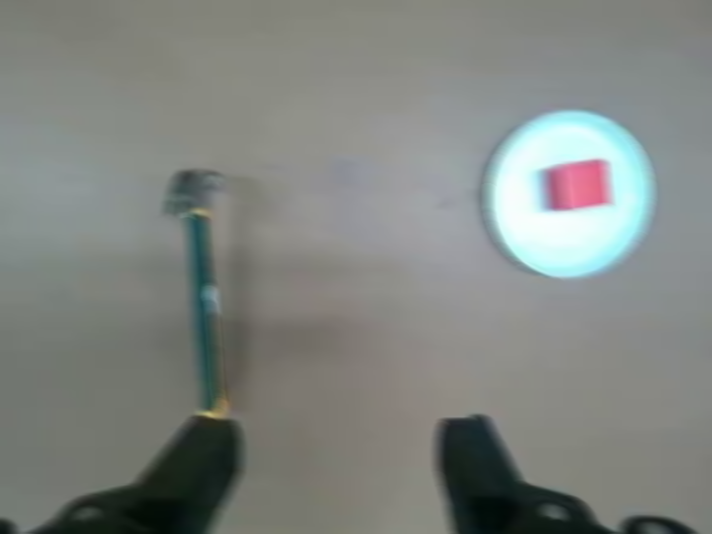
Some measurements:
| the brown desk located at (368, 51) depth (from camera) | 53.3cm |
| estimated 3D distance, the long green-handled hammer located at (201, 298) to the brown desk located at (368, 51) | 32.9cm |
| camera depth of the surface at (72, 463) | 58.4cm |
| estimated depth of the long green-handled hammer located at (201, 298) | 50.5cm |
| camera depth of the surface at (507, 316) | 55.5cm |
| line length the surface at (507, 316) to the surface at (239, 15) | 46.1cm |
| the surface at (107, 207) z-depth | 55.5cm |
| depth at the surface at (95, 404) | 57.6cm |
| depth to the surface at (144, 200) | 55.3cm |
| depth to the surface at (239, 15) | 53.3cm |
